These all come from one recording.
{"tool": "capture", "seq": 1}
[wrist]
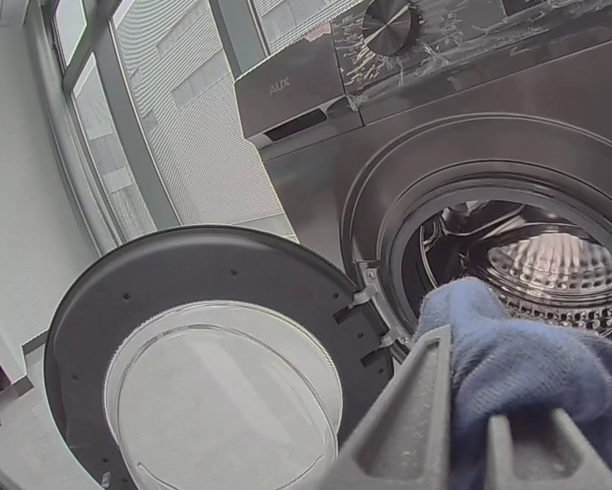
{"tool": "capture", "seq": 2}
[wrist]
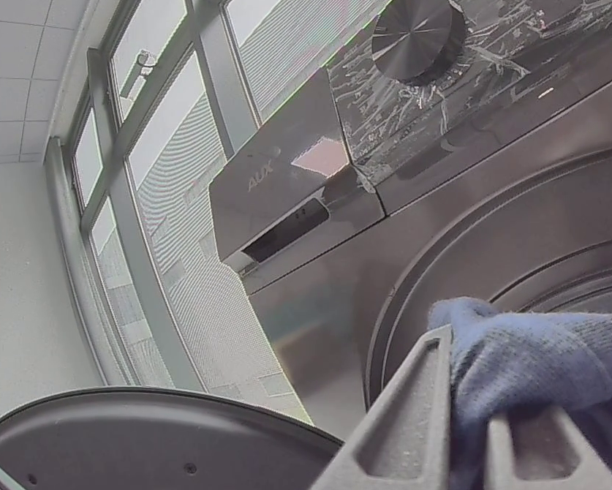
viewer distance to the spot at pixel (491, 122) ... 17.3 centimetres
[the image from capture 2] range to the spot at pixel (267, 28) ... 143.3 centimetres
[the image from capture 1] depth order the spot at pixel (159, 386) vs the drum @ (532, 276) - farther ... the drum @ (532, 276)
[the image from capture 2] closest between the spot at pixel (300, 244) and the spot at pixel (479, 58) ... the spot at pixel (479, 58)
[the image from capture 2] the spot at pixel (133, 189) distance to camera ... 270.7 centimetres
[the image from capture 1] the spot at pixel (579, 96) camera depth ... 22.5 centimetres
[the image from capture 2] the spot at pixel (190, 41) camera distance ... 179.8 centimetres
